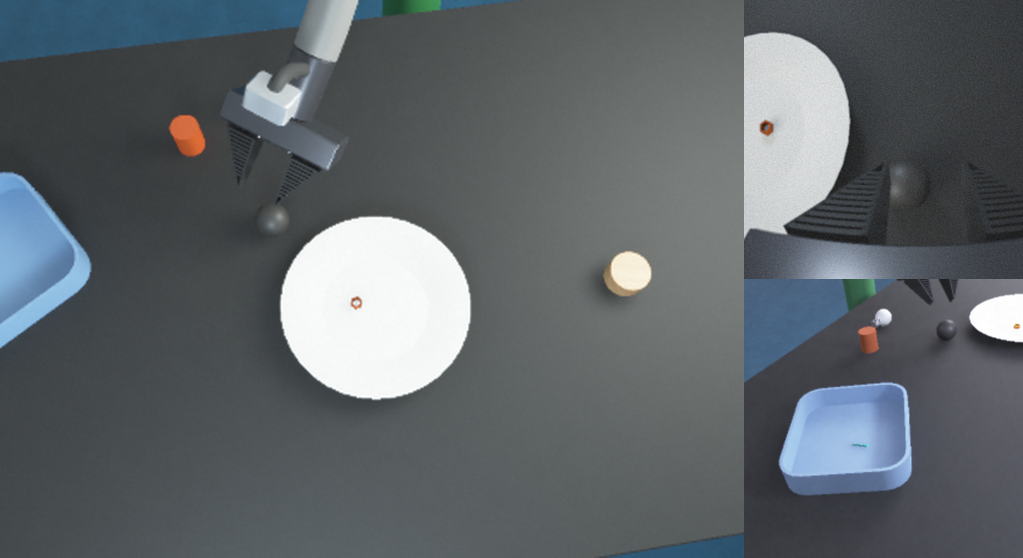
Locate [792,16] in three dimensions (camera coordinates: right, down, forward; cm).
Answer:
(-11.8, -14.6, 27.9)

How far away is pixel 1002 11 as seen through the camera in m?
0.28

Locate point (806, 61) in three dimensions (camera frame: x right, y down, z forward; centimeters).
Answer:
(-7.7, -7.4, 23.9)

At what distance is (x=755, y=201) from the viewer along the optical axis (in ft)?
0.69

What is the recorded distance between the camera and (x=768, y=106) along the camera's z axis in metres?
0.24

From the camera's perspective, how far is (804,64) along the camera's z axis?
0.24 m

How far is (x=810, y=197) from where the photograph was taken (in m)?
0.20

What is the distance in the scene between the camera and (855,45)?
262 millimetres

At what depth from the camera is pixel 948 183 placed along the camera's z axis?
218 millimetres

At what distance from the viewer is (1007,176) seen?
0.22 m

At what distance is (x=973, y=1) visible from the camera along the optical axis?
0.927 feet
